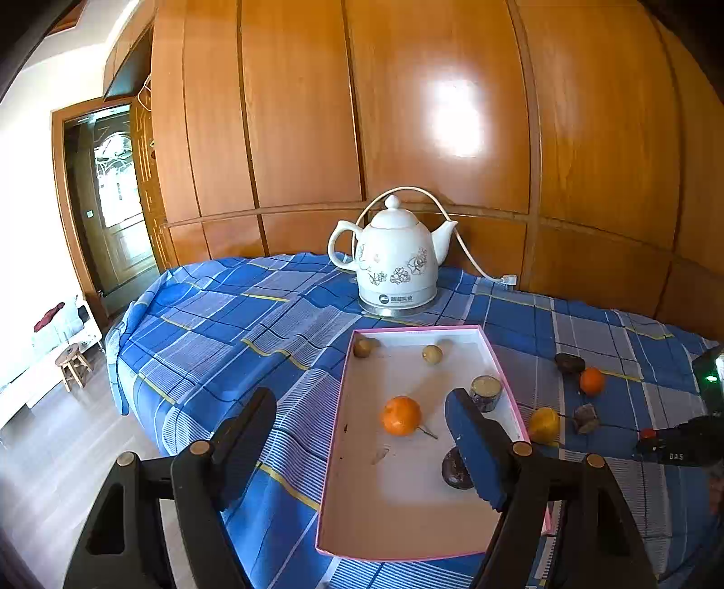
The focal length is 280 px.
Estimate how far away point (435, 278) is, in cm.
49.4
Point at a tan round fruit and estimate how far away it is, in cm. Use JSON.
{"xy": [431, 352], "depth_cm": 36.7}
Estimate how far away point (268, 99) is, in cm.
58.7
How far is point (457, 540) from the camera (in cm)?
16.7
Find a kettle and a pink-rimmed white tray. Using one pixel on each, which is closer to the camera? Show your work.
Kettle: at (398, 256), depth ≈ 44.3 cm
Pink-rimmed white tray: at (388, 504), depth ≈ 20.9 cm
Depths: 20.9 < 44.3
Closer to the camera: pink-rimmed white tray
